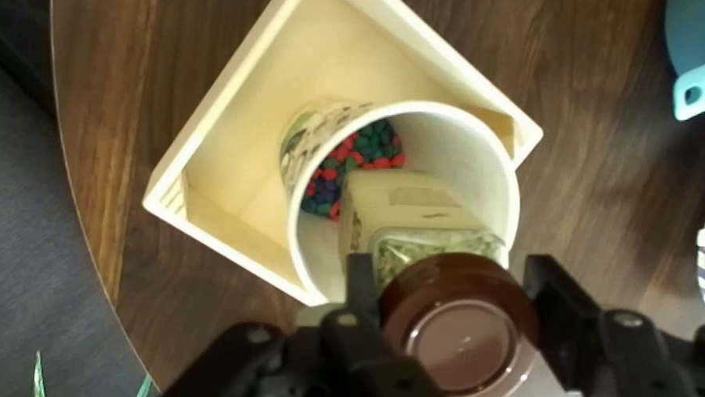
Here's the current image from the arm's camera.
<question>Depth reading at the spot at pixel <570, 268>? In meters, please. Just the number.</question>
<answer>0.382</answer>
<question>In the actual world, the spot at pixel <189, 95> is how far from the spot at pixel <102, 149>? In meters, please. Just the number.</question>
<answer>0.051</answer>
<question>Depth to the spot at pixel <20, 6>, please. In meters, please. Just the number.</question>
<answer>1.069</answer>
